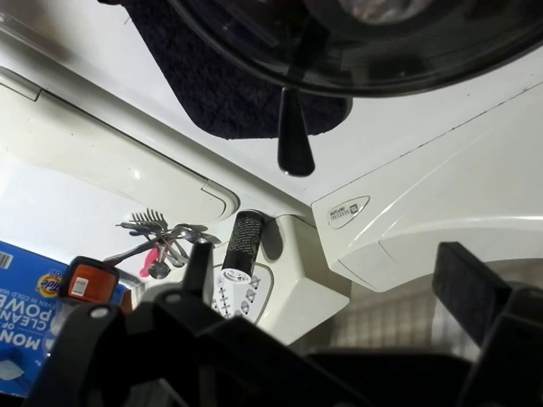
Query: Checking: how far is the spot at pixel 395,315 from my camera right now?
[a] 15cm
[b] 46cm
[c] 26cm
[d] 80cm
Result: [d]
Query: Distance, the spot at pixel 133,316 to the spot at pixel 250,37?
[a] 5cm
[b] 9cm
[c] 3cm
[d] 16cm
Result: [d]
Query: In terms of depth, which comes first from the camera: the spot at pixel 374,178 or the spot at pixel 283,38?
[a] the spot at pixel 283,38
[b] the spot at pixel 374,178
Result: [a]
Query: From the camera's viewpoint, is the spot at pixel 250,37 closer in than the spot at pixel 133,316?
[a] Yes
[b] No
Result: [b]
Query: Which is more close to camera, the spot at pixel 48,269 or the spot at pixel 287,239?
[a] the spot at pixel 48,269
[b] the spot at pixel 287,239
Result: [b]
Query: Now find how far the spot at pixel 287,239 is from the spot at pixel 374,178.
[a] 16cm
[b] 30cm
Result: [a]
